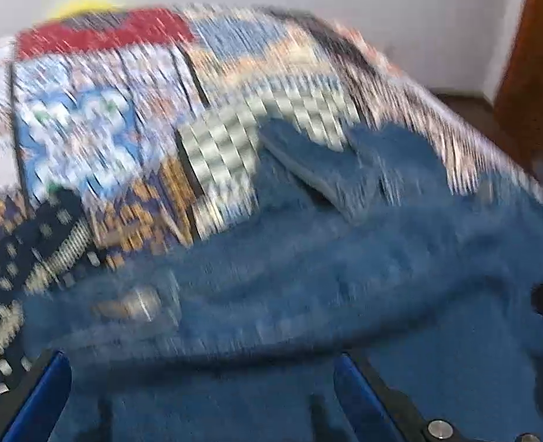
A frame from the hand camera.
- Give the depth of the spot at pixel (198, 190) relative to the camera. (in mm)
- 306 millimeters
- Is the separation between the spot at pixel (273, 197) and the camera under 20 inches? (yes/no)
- Yes
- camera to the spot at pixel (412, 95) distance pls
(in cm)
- 54.4 centimeters
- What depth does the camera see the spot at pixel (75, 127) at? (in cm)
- 33.2 centimeters
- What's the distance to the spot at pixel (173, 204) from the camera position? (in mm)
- 306 millimeters
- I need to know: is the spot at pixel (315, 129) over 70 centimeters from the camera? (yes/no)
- No
